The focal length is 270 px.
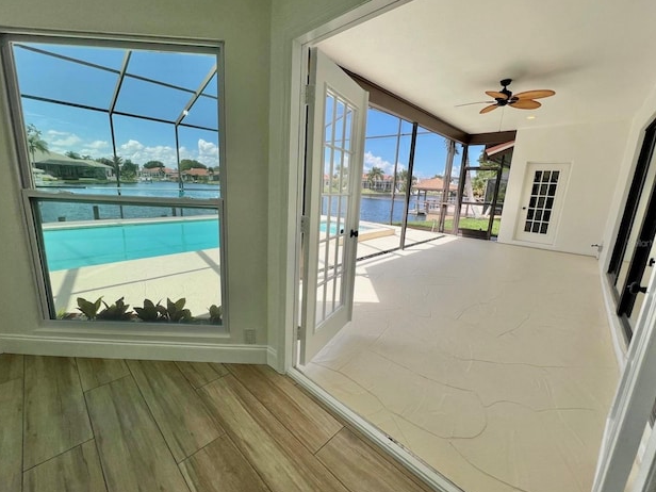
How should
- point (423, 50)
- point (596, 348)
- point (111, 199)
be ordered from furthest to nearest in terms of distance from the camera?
1. point (423, 50)
2. point (596, 348)
3. point (111, 199)

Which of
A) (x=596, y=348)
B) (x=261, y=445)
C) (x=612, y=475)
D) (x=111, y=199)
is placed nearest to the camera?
(x=612, y=475)

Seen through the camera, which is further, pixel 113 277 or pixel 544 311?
pixel 544 311

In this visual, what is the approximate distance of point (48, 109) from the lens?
1.72 meters

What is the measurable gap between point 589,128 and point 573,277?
11.1 feet

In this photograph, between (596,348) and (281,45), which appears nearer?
(281,45)

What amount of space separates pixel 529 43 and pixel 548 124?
4205 millimetres

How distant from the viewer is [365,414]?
1583 mm

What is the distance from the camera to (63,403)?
1544 millimetres

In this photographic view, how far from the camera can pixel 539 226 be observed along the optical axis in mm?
6354

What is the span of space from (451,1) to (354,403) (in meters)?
3.02

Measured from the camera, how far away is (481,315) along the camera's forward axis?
2903 millimetres

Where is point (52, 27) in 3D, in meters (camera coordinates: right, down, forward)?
(-1.54, -1.22, 1.50)

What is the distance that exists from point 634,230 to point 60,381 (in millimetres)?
6118

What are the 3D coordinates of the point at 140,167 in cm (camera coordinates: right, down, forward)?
(-126, -52, 182)

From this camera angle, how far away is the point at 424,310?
298 centimetres

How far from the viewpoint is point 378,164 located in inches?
435

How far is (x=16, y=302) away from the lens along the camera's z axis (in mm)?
1856

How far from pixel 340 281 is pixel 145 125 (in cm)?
181

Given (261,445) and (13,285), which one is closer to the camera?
(261,445)

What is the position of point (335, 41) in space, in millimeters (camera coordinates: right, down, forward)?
(82, -2113, 2798)

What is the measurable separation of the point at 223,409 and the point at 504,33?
3.80 m

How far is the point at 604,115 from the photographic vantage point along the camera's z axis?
16.5ft
